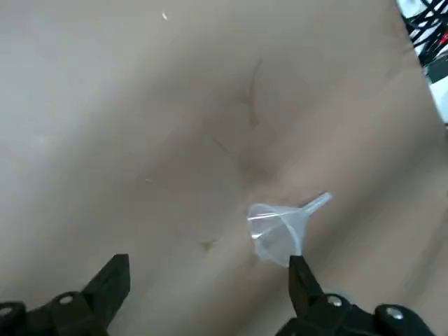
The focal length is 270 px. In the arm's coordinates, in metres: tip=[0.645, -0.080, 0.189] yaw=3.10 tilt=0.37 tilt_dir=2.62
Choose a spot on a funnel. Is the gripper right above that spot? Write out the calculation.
Funnel: at (277, 227)
Where the gripper would land: (171, 172)
Gap right in the image ≈ 0.147 m
Gap up in the image ≈ -0.100 m
Image right, in the arm's axes = (cos(yaw), sin(yaw)) = (cos(3.10), sin(3.10)) = (-0.999, 0.042)
Image up, in the arm's axes = (-sin(yaw), cos(yaw)) = (-0.042, -0.999)
Move = gap right × image right + gap up × image up = 0.147 × (-0.999, 0.042) + (-0.100) × (-0.042, -0.999) = (-0.143, 0.106) m
Target = tip + move = (0.645, -0.080) + (-0.143, 0.106) = (0.502, 0.026) m
Length of the move = √((-0.143)² + 0.106²) = 0.178 m
Lined up (within 0.02 m)? 0.178 ≥ 0.02, so no
